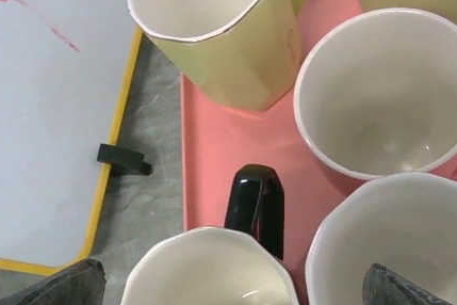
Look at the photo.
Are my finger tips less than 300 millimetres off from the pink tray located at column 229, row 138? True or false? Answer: True.
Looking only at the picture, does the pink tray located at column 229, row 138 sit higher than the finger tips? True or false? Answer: True.
